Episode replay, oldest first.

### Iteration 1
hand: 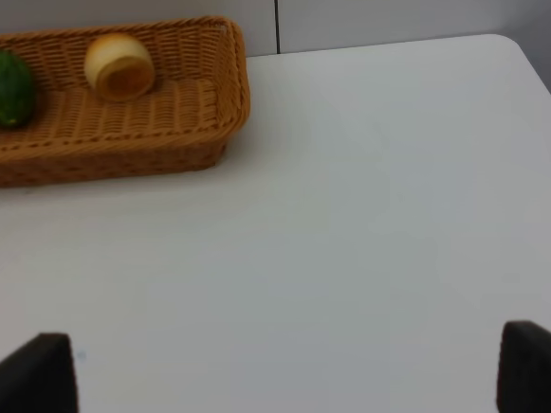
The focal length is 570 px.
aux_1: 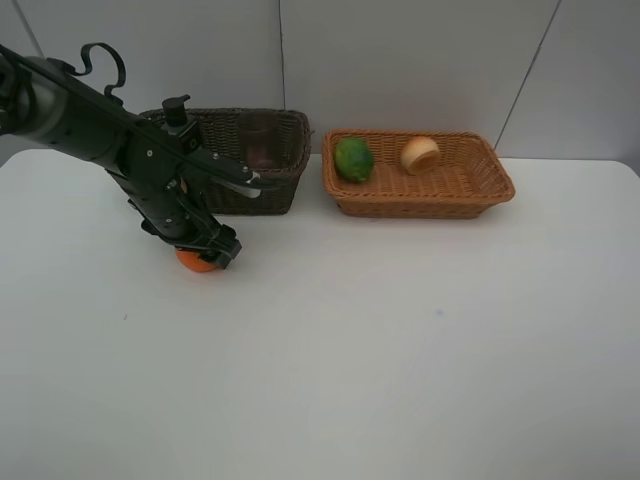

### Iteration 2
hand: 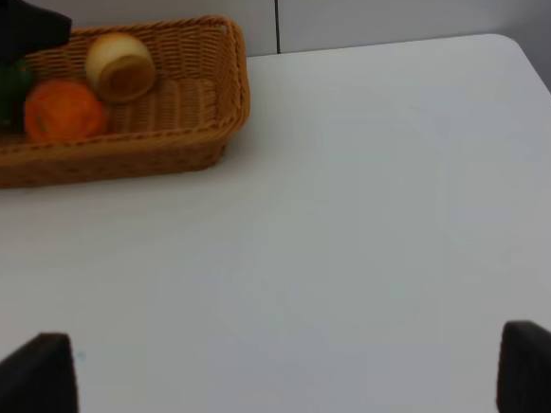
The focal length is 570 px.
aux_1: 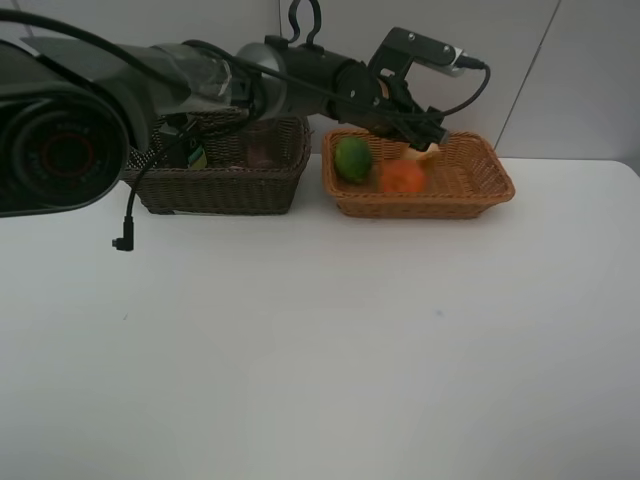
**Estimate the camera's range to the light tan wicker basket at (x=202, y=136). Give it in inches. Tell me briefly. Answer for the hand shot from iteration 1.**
Approximately 19.3 inches.

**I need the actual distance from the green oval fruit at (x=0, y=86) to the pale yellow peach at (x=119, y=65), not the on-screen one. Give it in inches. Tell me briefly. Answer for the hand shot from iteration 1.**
My estimate is 4.7 inches.

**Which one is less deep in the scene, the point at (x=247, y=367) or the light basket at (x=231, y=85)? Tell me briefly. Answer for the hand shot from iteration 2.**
The nearer one is the point at (x=247, y=367).

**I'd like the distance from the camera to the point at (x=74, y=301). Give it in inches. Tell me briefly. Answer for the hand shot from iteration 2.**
The point at (x=74, y=301) sits about 17.3 inches away.

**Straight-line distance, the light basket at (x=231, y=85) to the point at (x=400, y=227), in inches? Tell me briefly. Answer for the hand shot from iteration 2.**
I'd say 8.3 inches.

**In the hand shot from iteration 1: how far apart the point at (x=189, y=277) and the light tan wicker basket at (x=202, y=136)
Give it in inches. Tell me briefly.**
Roughly 4.8 inches.

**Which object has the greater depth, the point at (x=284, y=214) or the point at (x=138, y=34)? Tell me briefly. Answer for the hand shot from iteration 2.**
The point at (x=138, y=34) is further away.

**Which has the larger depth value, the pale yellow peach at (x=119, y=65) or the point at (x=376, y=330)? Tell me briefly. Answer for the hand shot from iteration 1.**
The pale yellow peach at (x=119, y=65) is farther.

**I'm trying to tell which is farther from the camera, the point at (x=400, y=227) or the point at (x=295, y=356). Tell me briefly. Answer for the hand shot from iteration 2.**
That would be the point at (x=400, y=227).

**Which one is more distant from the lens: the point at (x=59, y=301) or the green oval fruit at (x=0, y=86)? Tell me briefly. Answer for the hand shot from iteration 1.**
the green oval fruit at (x=0, y=86)

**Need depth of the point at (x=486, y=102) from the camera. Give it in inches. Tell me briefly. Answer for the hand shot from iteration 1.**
I'd say 23.3 inches.

